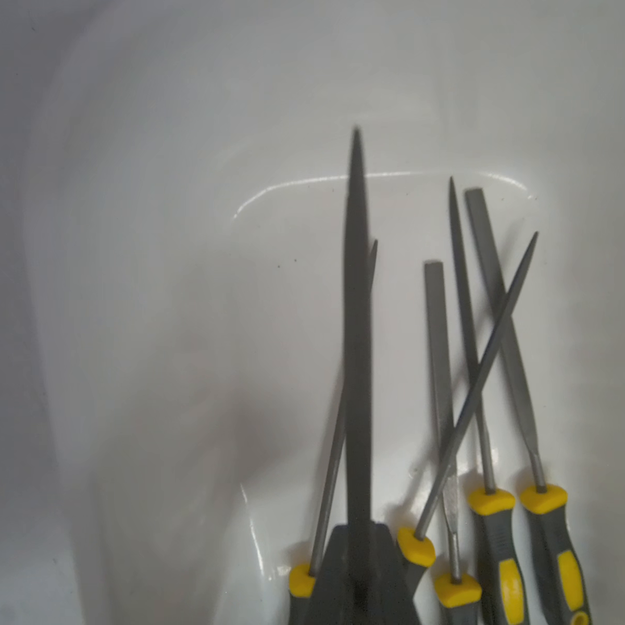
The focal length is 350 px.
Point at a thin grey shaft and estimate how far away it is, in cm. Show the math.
Pixel: (503, 315)
Edge pixels: (417, 538), (537, 232)
Size in the image = √((537 - 417)² + (538 - 232)²) = 329 px
True size ≈ 13.0 cm
Depth = focal length × true size / size in the image = 350 × 13.0 / 329 = 13.8 cm
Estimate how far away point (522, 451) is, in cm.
15.2
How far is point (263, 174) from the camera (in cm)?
12.9
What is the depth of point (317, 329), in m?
0.138
